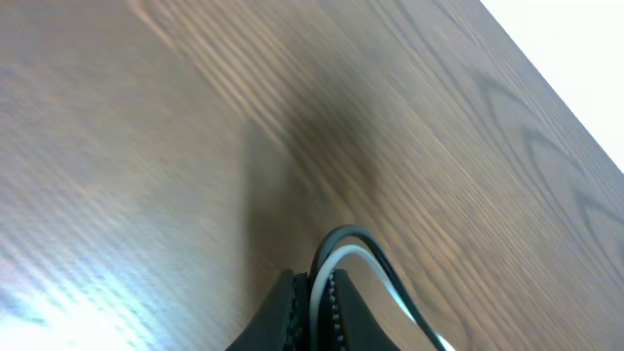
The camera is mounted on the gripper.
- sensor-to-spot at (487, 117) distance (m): 0.37
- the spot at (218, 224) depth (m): 0.24
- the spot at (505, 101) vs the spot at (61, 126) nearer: spot at (61, 126)
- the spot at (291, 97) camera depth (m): 0.28
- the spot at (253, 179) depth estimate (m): 0.26
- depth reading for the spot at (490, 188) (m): 0.35
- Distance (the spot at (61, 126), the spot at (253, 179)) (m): 0.14
